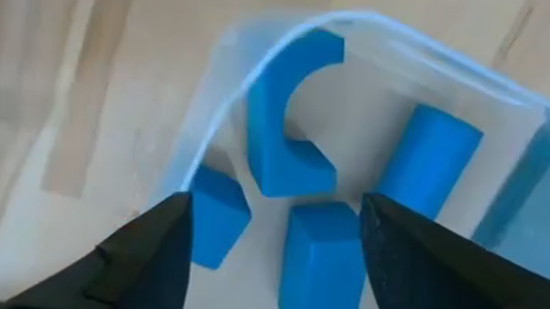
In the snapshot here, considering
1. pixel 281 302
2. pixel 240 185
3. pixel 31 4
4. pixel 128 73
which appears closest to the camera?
pixel 31 4

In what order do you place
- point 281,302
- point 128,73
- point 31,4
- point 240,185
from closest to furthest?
point 31,4
point 128,73
point 240,185
point 281,302

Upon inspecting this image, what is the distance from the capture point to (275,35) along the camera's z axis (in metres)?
0.187

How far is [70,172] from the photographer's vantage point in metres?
0.187

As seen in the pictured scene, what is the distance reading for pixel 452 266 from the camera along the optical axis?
2.89 inches

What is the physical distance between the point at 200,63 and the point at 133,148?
47 mm

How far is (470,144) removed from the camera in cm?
19.9

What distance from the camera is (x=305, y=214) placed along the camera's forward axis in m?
0.217

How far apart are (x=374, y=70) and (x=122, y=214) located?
0.131 meters

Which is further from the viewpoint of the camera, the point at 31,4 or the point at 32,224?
the point at 32,224

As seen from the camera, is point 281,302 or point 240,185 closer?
point 240,185

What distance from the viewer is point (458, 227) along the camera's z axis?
26.4cm

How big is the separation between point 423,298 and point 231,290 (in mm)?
169

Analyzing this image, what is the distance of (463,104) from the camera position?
229mm

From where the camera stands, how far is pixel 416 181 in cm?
20.3

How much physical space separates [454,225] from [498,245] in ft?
0.130

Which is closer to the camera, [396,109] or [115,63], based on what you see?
[115,63]

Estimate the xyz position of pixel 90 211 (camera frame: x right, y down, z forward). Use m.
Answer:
(-0.083, 0.026, 0.198)

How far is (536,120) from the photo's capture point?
247mm

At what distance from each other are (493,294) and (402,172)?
143 mm

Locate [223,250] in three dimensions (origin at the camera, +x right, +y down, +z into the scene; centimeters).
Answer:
(-2.1, 3.9, 18.3)

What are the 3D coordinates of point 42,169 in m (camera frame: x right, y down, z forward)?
(-0.097, 0.007, 0.184)

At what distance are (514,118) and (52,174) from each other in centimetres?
22.6
